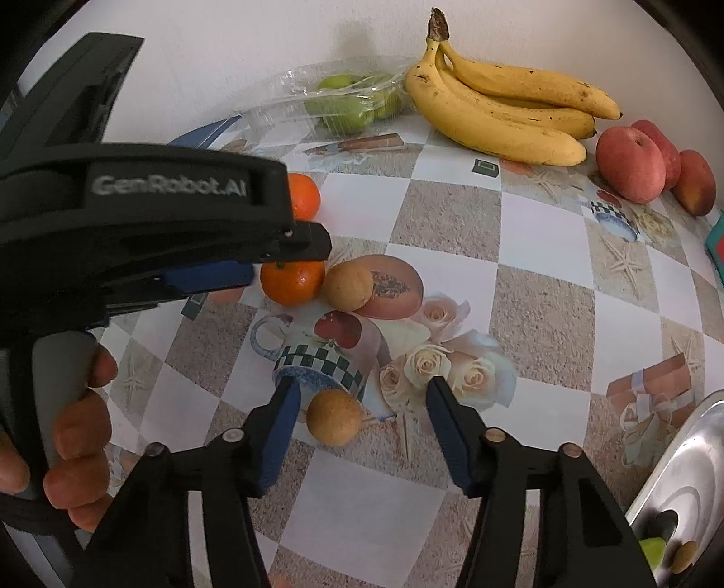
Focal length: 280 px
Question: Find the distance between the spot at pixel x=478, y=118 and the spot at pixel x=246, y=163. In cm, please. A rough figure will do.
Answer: approximately 20 centimetres

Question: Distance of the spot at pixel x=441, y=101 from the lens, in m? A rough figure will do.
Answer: approximately 0.17 metres

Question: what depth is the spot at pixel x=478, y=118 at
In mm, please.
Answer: approximately 167 millimetres

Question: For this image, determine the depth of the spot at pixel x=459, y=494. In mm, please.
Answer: approximately 101 millimetres

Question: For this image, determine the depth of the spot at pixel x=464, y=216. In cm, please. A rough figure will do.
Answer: approximately 16 centimetres

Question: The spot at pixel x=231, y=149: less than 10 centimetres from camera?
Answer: no

